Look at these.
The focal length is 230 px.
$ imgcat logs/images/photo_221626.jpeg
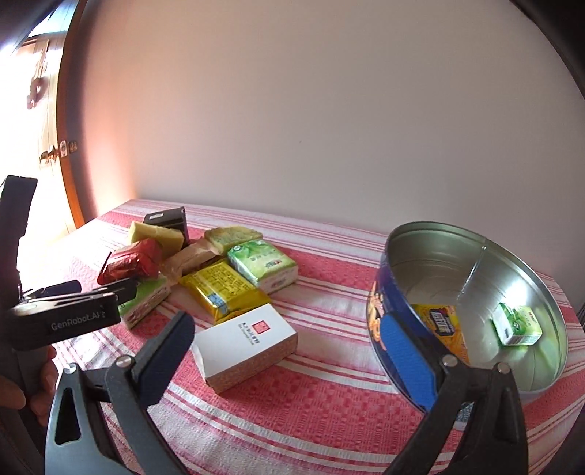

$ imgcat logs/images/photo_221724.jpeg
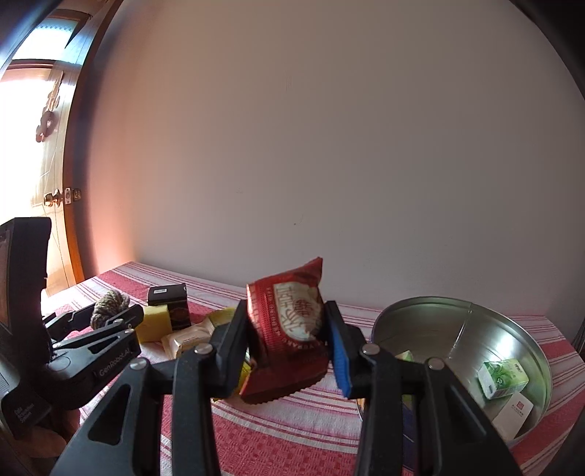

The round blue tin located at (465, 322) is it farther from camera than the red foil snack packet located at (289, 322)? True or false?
True
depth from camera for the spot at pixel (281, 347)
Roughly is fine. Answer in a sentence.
Looking through the camera, the spot at pixel (281, 347) is about 9cm away.
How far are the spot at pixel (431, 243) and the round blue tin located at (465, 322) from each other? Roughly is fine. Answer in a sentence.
The Euclidean distance from the spot at pixel (431, 243) to the round blue tin located at (465, 322) measures 15cm.
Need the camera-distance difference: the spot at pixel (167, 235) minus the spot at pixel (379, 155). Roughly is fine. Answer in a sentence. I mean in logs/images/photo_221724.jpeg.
From the viewpoint, the spot at pixel (167, 235) is farther than the spot at pixel (379, 155) by approximately 18cm.
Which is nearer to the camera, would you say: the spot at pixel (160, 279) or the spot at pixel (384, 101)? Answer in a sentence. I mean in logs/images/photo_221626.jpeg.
From the camera's viewpoint, the closer of the spot at pixel (160, 279) and the spot at pixel (384, 101) is the spot at pixel (160, 279).
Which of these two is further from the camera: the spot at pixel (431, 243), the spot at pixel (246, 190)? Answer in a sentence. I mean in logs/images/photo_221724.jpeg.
From the camera's viewpoint, the farther of the spot at pixel (431, 243) and the spot at pixel (246, 190) is the spot at pixel (246, 190).
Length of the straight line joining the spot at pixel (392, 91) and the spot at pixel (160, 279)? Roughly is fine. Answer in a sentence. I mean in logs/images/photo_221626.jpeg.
A straight line from the spot at pixel (392, 91) to the spot at pixel (160, 279) would be 39cm long.
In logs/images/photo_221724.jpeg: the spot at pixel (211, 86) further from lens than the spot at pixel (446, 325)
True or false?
True
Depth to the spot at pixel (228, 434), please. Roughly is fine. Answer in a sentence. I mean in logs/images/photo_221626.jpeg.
The spot at pixel (228, 434) has a depth from the camera of 11cm.
